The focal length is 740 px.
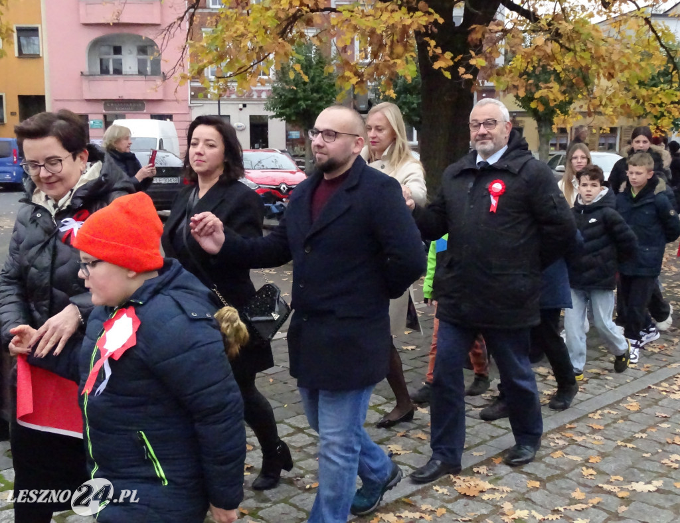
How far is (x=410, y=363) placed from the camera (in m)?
6.52

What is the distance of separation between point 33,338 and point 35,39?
40.8 m

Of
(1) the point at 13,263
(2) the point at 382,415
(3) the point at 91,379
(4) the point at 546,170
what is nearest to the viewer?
(3) the point at 91,379

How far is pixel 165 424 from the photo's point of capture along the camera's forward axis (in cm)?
231

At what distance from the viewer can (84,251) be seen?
2.32 m

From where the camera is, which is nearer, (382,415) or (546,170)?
(546,170)

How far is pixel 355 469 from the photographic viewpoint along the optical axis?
10.9ft

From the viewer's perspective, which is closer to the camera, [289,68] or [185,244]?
[185,244]

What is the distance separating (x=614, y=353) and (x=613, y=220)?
3.89 feet

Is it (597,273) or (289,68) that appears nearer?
(597,273)

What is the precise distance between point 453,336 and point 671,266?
949 centimetres

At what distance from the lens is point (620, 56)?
8633 mm

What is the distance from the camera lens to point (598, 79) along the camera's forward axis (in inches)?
383

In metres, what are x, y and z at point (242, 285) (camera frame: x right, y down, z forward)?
(-0.49, 0.12, 3.72)

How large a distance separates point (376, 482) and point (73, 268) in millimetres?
1803

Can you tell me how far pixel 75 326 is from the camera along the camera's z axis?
9.00 ft

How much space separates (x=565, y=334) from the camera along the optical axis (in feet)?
21.1

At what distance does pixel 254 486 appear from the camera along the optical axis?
3.99 meters

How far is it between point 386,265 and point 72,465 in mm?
1534

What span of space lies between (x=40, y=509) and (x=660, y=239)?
5877 millimetres

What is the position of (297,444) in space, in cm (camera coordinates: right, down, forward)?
(-27, 116, 471)

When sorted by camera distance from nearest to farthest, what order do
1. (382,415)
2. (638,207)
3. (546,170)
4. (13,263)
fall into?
(13,263) < (546,170) < (382,415) < (638,207)

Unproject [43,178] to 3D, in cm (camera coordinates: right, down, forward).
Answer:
(-118, -33, 295)
